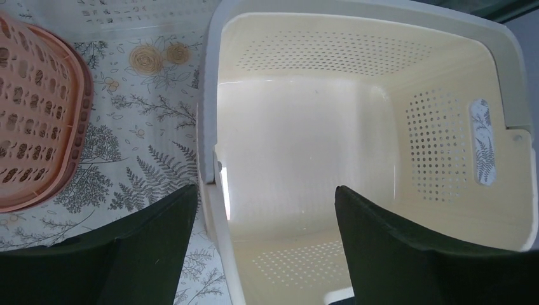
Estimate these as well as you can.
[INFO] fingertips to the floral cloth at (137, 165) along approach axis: 0.127 m
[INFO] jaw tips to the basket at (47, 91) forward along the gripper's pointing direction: 0.129 m
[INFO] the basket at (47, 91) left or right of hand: left
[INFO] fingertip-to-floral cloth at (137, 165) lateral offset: 0.164 m to the left
